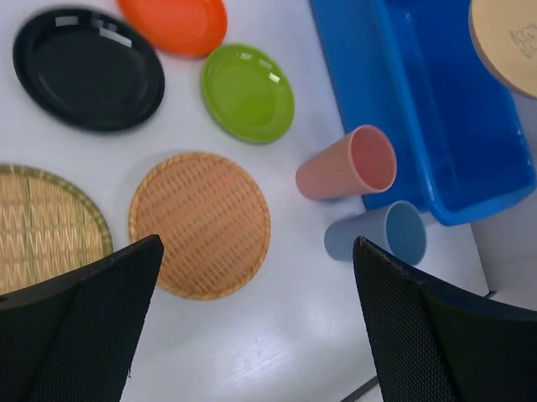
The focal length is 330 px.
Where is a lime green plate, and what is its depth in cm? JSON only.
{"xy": [247, 90], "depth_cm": 48.0}
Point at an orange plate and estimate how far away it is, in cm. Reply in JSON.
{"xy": [183, 27], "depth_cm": 44.4}
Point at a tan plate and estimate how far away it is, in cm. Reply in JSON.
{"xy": [198, 200], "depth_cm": 40.5}
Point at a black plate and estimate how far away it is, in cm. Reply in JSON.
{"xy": [90, 70], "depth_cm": 36.9}
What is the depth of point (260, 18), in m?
0.528
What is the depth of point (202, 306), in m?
0.394
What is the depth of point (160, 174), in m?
0.378
